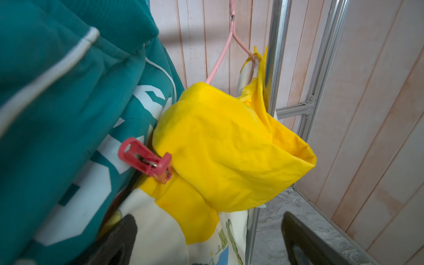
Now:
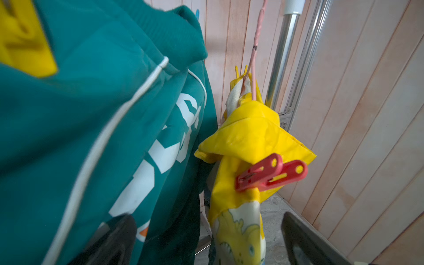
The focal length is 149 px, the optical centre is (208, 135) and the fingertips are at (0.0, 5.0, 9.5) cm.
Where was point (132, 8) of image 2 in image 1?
out of view
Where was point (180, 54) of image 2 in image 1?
[116, 24]
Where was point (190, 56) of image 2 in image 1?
[131, 29]
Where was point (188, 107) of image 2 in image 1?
[151, 98]
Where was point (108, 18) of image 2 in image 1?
out of view
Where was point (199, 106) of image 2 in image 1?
[169, 97]
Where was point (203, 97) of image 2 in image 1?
[172, 88]
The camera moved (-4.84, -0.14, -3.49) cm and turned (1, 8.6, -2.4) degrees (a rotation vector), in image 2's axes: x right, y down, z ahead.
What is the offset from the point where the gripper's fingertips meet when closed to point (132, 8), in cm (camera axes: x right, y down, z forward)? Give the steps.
Same point in image 1: out of view, so can't triangulate
Estimated depth ≈ 8.5 cm
Right of the camera ≈ -4.3 cm
Down from the camera ≈ -6.8 cm
Offset = (right, down, depth) − fingertips = (-4.3, -6.8, 8.5) − (0.0, 5.0, 9.5) = (-4.3, -11.8, -1.0) cm
Would closing now pinch that exact spot? no
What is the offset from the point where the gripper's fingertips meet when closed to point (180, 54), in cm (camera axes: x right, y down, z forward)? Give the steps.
Same point in image 1: (116, 24)
Lens distortion: small
Corrected for the turn = (116, 24) rotated by (-1, -8.6, 2.4) degrees = (89, 11)
Shift in x = 89 − 180 = -91 px
Pixels from centre = 89 − 208 = -119 px
Depth = (focal length × move right − pixels from centre × move ahead) ÷ shift = (149 × (-4.84) − (-119) × (-3.49)) ÷ (-91) = (-721.16 − 415.31) ÷ (-91) = -1136.47 ÷ (-91) = 12.5 cm
Right of the camera ≈ -2.3 cm
Down from the camera ≈ -6.4 cm
Offset = (right, down, depth) − fingertips = (-2.3, -6.4, 12.5) − (0.0, 5.0, 9.5) = (-2.3, -11.4, 3.0) cm
Would closing now pinch that exact spot? no
